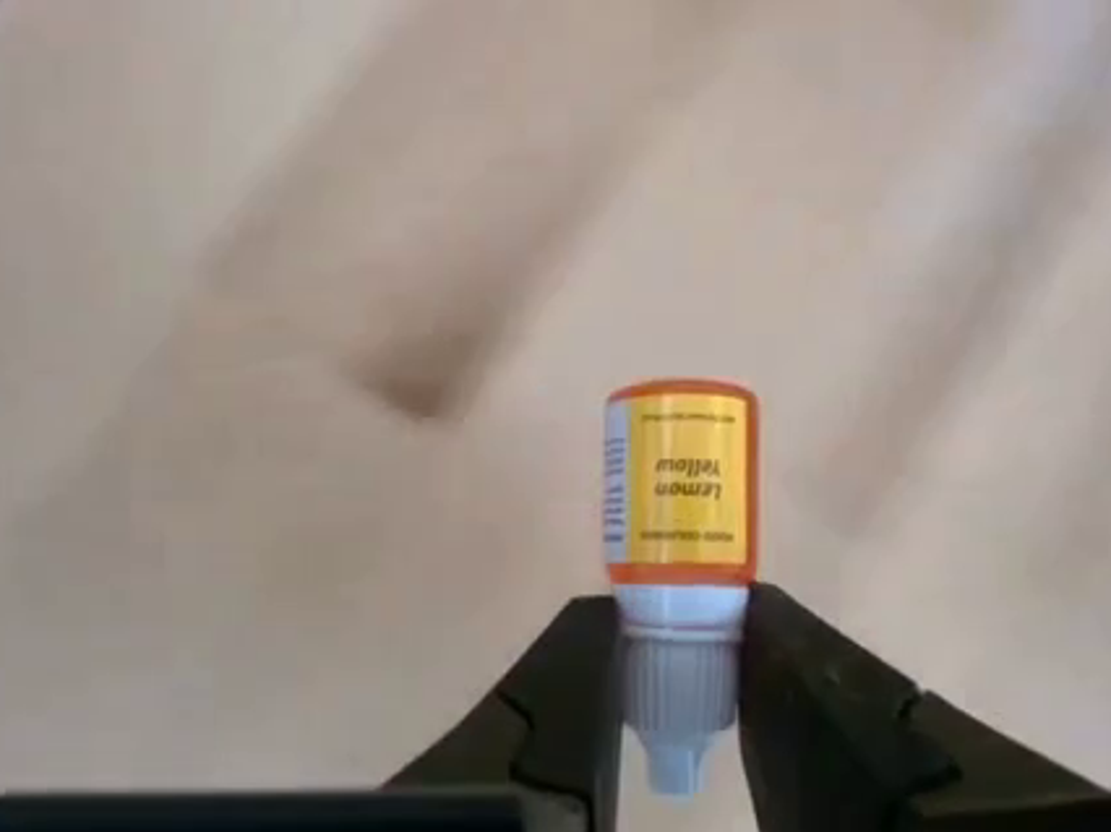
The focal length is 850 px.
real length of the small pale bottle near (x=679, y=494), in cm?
~4.7 cm
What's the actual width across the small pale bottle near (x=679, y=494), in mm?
~15 mm
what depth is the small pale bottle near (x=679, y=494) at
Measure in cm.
~9.3 cm
